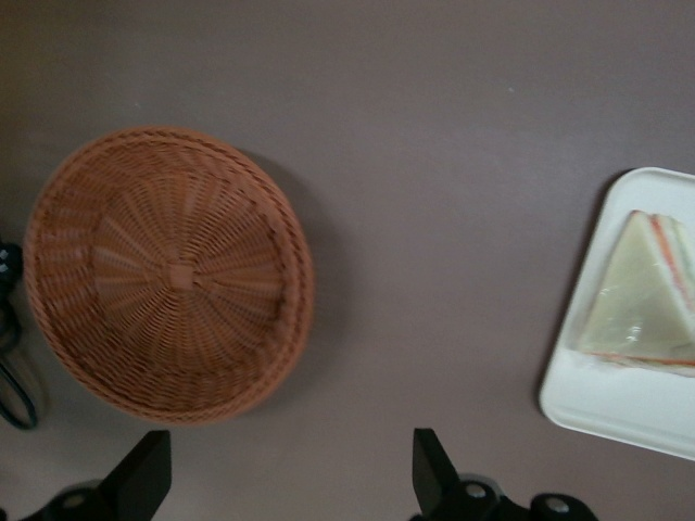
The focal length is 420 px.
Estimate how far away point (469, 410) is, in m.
0.445
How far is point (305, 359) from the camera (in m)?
0.456
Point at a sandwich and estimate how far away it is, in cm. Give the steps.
Pixel: (641, 299)
Edge pixels: (631, 366), (657, 215)
Apparent size = √((657 − 631)² + (366 − 215)²) = 153 px
True size ≈ 14.9 cm
Depth = focal length × true size / apparent size = 420 × 14.9 / 153 = 40.9 cm
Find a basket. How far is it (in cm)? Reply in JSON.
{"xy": [168, 271], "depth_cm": 43.8}
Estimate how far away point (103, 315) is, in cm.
46.1
